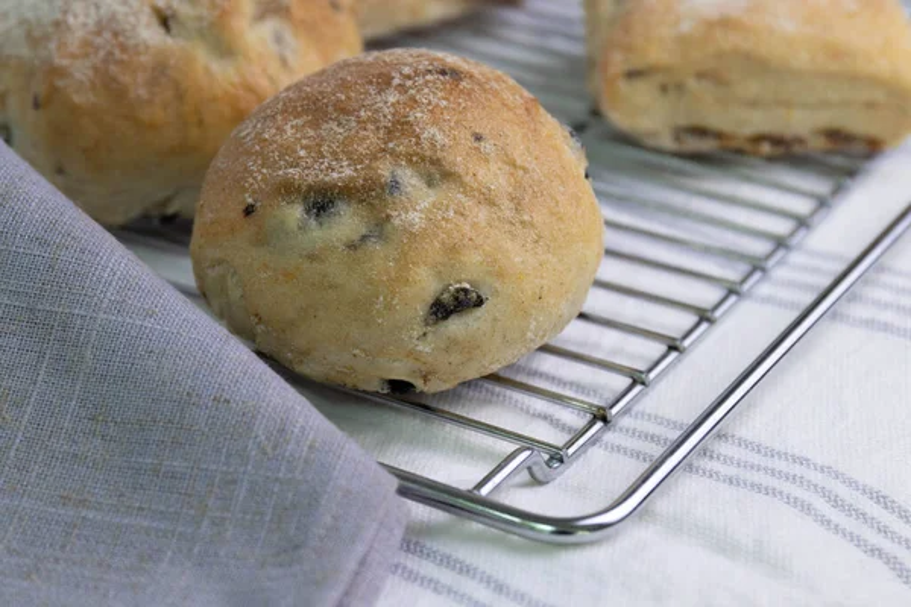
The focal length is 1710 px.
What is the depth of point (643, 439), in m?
0.391
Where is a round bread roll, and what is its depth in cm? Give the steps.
Pixel: (397, 223)
Edge pixels: (193, 239), (597, 211)
Span in pixels = sqrt((597 - 193)**2 + (239 - 211)**2) = 405 px
Real span ~ 9.1 cm
Depth = focal length * real span / span in pixels = 1710 * 9.1 / 405 = 38.4 cm
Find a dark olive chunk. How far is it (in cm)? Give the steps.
Pixel: (454, 302)
Edge pixels: (427, 316), (477, 292)
Span in pixels = sqrt((477 - 427)**2 + (316 - 292)**2) = 55 px
Real span ~ 1.2 cm
Depth = focal length * real span / span in pixels = 1710 * 1.2 / 55 = 37.3 cm
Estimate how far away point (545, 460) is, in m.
0.379
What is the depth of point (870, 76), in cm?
48.9
